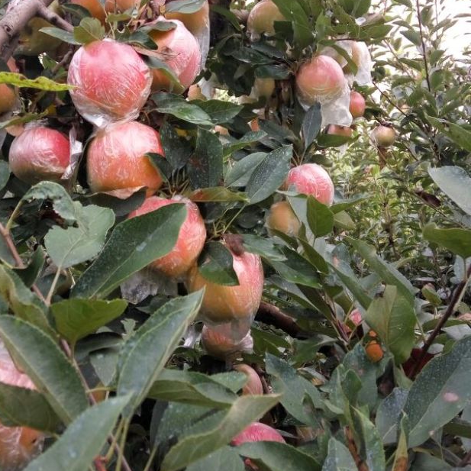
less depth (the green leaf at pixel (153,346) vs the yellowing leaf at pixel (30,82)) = green leaf
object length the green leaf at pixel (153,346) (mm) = 80
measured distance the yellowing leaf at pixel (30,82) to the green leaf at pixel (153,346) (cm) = 24.9
